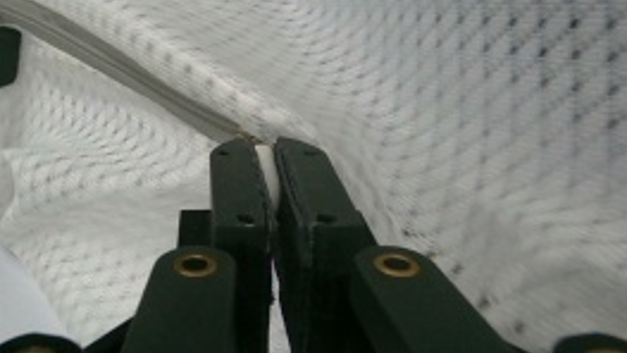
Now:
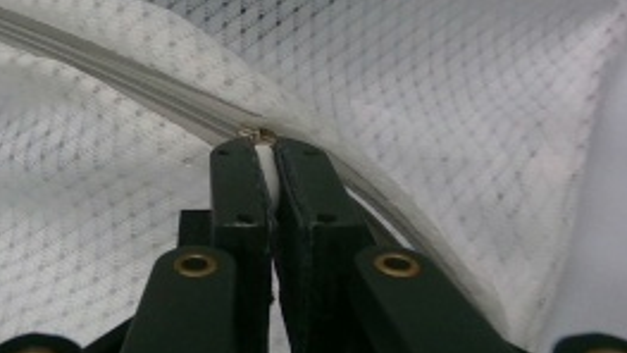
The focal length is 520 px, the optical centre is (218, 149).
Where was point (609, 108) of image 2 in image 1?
out of view
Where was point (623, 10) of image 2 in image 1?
out of view
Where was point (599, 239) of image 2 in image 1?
out of view
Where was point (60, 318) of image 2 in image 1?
out of view
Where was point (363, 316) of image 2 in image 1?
on the gripper
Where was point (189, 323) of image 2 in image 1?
on the gripper
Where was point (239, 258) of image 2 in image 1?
on the gripper
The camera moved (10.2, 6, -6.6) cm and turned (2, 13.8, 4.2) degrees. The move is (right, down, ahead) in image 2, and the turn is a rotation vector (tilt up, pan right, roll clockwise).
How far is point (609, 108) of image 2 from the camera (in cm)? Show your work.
Same point in image 1: out of view, so can't triangulate
Depth by eye ≈ 17.4 cm
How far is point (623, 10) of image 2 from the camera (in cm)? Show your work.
Same point in image 1: out of view, so can't triangulate
Depth by eye ≈ 19.2 cm
